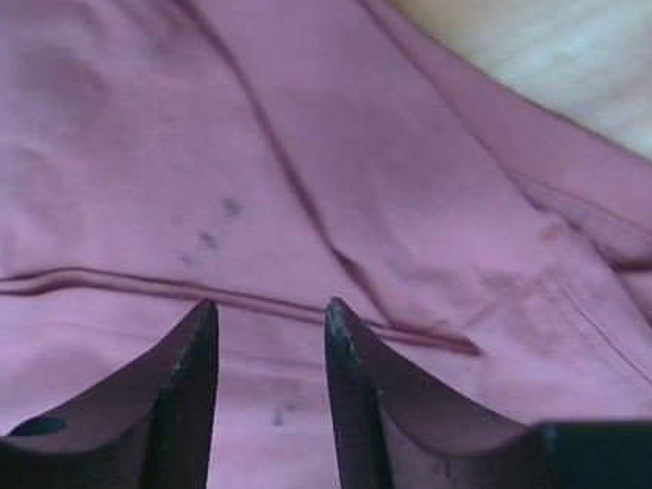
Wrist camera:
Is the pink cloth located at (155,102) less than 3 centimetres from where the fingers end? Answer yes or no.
No
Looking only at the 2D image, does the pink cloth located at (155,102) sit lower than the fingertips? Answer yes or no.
No
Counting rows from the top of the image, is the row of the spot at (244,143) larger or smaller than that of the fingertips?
Smaller
